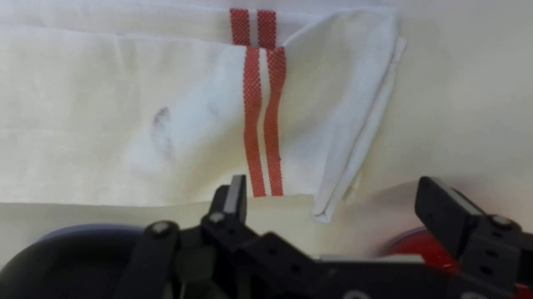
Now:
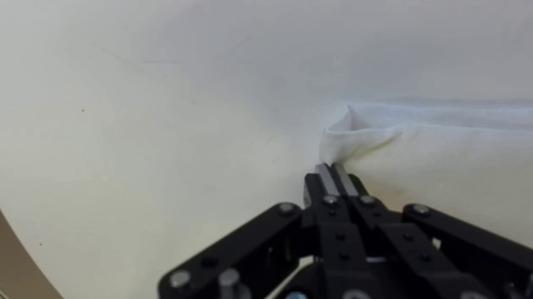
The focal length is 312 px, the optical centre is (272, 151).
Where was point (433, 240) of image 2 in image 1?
on the gripper
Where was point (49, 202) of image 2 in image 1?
out of view
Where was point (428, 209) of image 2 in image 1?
on the gripper
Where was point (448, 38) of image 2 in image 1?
out of view
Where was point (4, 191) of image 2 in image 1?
out of view
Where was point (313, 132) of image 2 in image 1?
out of view
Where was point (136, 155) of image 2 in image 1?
out of view
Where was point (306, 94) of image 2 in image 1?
out of view
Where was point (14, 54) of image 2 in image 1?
out of view
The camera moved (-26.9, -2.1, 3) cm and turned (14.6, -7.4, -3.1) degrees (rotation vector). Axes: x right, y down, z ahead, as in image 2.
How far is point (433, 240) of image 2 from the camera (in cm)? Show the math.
Same point in image 1: it moves with the camera, so can't triangulate
Depth by eye ~ 11.3 cm
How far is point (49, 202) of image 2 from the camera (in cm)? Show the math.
Same point in image 1: out of view, so can't triangulate
Depth by eye ~ 25.8 cm
